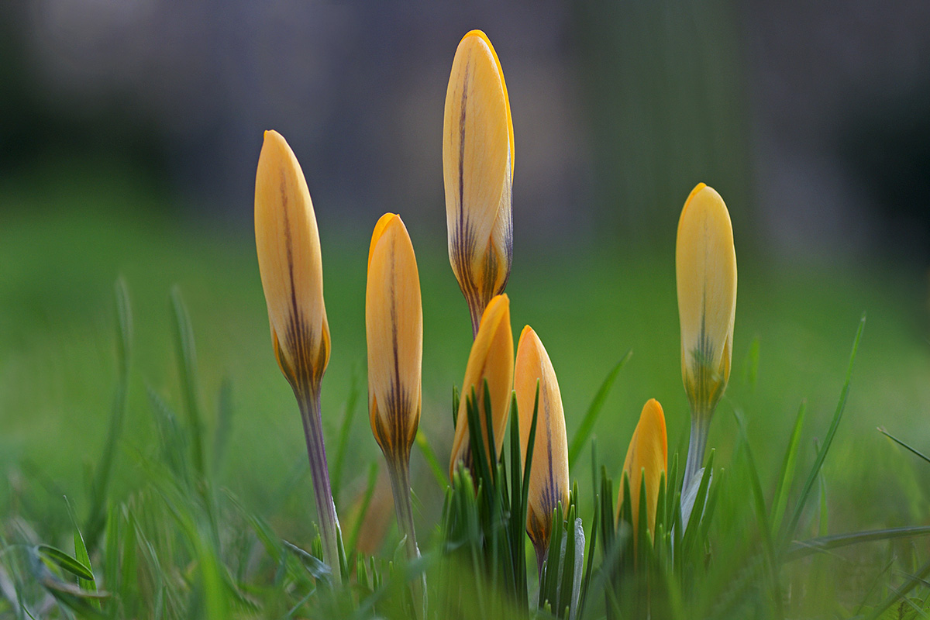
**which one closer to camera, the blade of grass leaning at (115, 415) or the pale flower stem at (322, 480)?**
the pale flower stem

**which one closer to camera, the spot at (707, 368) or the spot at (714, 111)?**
the spot at (714, 111)

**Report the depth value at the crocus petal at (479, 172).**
about 109mm

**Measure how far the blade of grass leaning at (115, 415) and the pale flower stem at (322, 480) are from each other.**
about 43mm

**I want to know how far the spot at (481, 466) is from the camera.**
about 99mm

